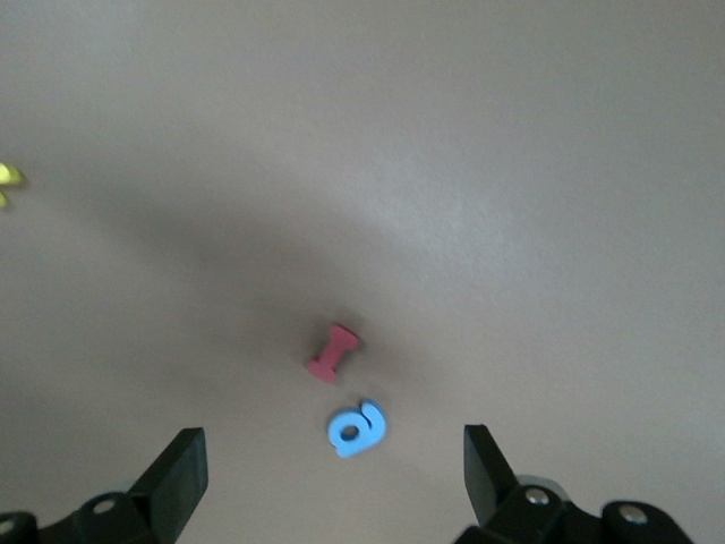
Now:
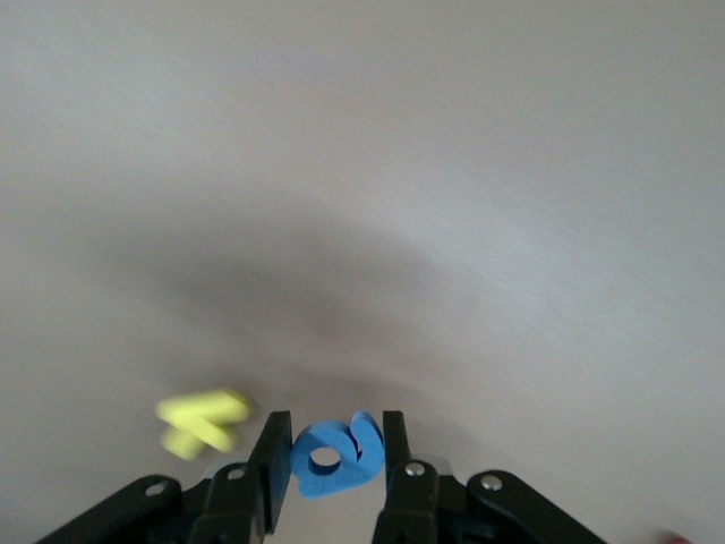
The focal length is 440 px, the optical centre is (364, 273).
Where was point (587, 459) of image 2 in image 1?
[319, 278]
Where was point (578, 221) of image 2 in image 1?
[328, 94]
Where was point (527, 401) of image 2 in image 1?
[278, 229]
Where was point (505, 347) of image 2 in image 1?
[265, 185]
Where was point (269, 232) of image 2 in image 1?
[85, 72]
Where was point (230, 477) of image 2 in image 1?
on the gripper
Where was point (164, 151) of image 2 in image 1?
out of view
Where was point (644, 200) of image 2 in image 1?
[379, 83]
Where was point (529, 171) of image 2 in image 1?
[294, 49]
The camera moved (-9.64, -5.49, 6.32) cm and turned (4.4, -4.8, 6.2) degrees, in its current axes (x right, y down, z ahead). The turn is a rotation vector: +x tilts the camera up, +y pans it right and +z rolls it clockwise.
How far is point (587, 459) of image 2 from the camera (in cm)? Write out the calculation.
Match in image 1: (319, 278)
Lens distortion: small
With the camera's turn undone = (319, 278) rotated by (-4.4, 4.8, -6.2) degrees = (358, 315)
Shift in x = 358 - 587 = -229 px
Pixels from centre = 358 - 364 = -6 px
Depth = (focal length * move right - pixels from centre * move ahead) / shift = (440 * (-9.64) - (-6) * 6.32) / (-229) = (-4241.6 - (-37.92)) / (-229) = -4203.68 / (-229) = 18.4 cm
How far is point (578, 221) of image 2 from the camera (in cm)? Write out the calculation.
Match in image 1: (328, 94)
Lens distortion: small
With the camera's turn undone = (328, 94) rotated by (-4.4, 4.8, -6.2) degrees = (349, 136)
Shift in x = 349 - 578 = -229 px
Pixels from centre = 349 - 364 = -15 px
Depth = (focal length * move right - pixels from centre * move ahead) / shift = (440 * (-9.64) - (-15) * 6.32) / (-229) = (-4241.6 - (-94.8)) / (-229) = -4146.8 / (-229) = 18.1 cm
